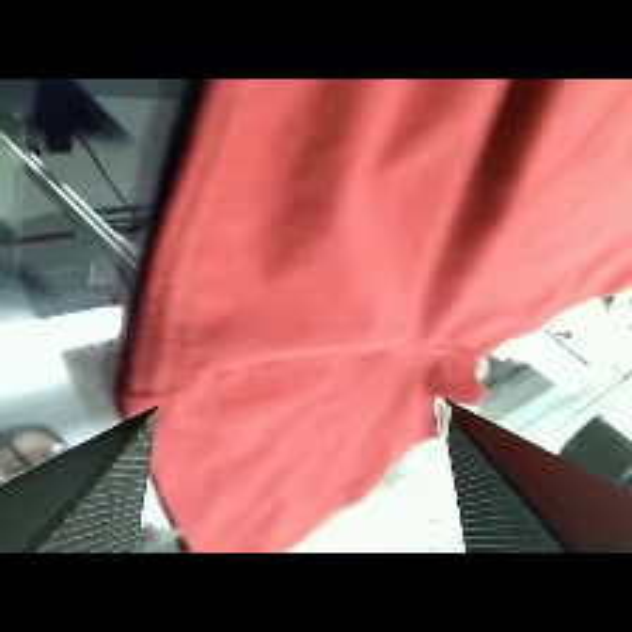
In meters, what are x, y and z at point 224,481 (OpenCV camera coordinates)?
(-0.031, 0.069, 0.304)

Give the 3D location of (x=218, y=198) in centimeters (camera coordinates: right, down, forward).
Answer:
(-2.2, -3.7, 19.3)

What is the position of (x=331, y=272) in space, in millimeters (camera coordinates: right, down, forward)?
(14, -21, 254)

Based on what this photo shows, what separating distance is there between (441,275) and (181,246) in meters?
0.160

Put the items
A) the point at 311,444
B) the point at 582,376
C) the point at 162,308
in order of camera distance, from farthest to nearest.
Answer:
the point at 582,376
the point at 311,444
the point at 162,308

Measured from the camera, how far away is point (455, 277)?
1.062ft

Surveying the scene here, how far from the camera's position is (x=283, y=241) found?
0.224 metres

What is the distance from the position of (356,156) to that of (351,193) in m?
0.014

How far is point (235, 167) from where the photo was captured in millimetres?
190

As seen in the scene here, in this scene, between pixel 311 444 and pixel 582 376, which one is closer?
pixel 311 444

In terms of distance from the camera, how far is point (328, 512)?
0.426m

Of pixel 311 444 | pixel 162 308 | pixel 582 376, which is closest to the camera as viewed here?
pixel 162 308

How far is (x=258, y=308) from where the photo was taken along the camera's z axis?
0.239 metres

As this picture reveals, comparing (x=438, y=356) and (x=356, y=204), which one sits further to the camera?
(x=438, y=356)

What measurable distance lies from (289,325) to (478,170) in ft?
0.350

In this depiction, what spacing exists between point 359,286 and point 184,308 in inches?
3.39

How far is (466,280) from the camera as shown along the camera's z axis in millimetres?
326

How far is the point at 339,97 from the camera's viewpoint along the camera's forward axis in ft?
0.658

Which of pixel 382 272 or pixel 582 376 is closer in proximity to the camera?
pixel 382 272

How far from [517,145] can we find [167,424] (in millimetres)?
186

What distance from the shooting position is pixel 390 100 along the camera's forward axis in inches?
8.55

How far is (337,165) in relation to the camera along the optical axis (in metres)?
0.217

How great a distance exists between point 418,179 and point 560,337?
399 millimetres
